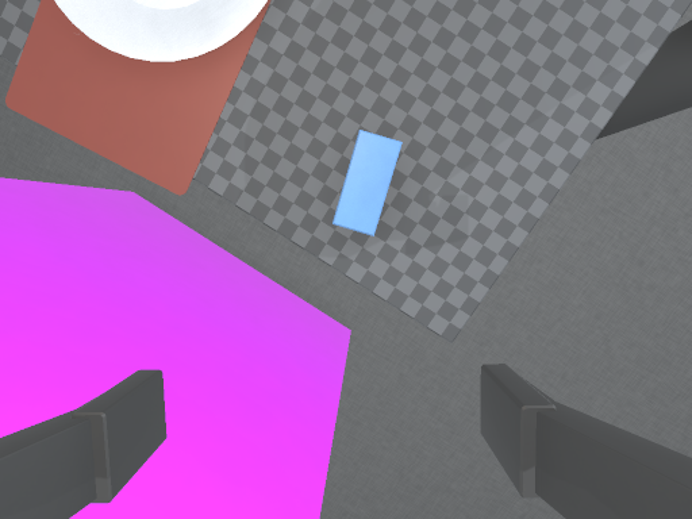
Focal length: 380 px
Could you estimate how far the block at [366, 183] is from the camera?
[A] 20.5 inches
[B] 13.7 inches
B
At what distance from the camera does the spot at [388, 325] appear?
[A] 32.6 inches
[B] 53.4 inches
B
What distance separates the spot at [606, 81] from the camera?
[A] 22.6 inches
[B] 14.9 inches
B
For the spot at [38, 89] and the spot at [672, 431], whose distance to the camera is larger?
[A] the spot at [672, 431]
[B] the spot at [38, 89]
A
Can you tell me whether the spot at [150, 115] or the spot at [384, 342] is closer to the camera?
[A] the spot at [384, 342]
[B] the spot at [150, 115]
B
The spot at [261, 196] — depth?
[A] 7.9 inches
[B] 16.3 inches
[C] 3.9 inches
B
